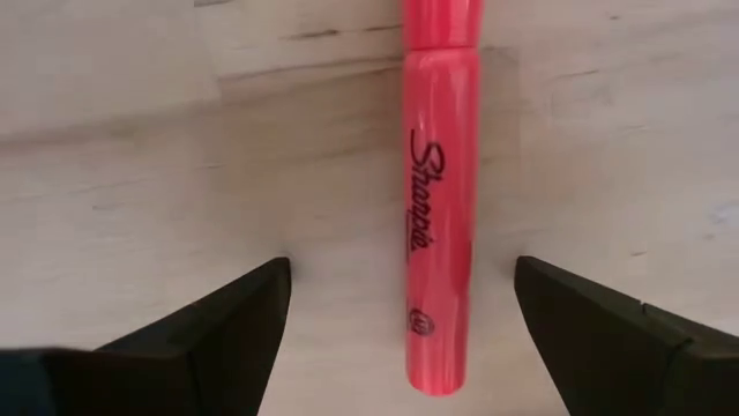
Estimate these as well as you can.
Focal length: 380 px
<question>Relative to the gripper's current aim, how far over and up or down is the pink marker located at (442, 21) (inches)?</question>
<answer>0.1 in to the right / 2.6 in up</answer>
